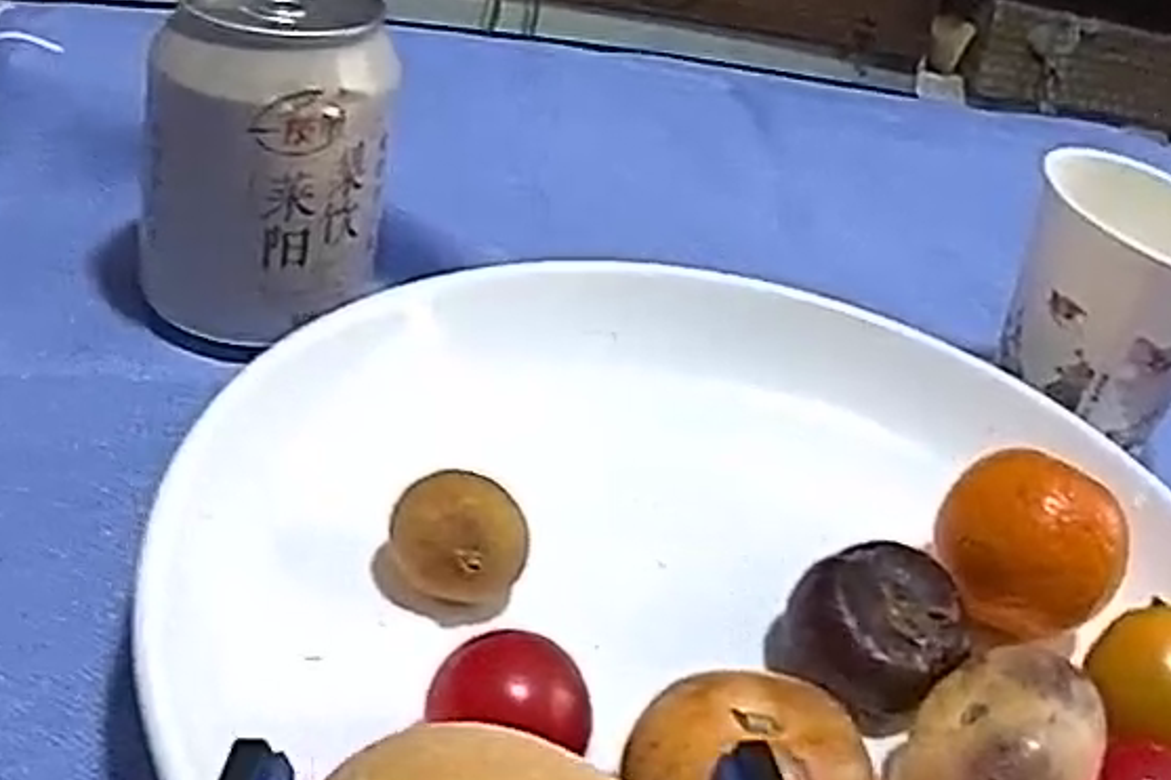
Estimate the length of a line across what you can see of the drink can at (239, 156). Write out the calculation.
Actual size: about 6.1 cm
Endpoints: (146, 153), (388, 163)
Size in pixels = sqrt((388 - 146)^2 + (163 - 153)^2) = 242 px
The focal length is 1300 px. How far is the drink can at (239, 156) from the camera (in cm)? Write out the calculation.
Distance from the camera = focal length * actual size / size in pixels = 1300 * 6.1 / 242 = 32.8 cm
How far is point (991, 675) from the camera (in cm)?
22.8
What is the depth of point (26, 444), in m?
0.291
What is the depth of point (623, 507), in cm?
30.2
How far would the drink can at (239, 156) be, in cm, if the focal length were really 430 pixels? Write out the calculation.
Distance from the camera = focal length * actual size / size in pixels = 430 * 6.1 / 242 = 10.8 cm
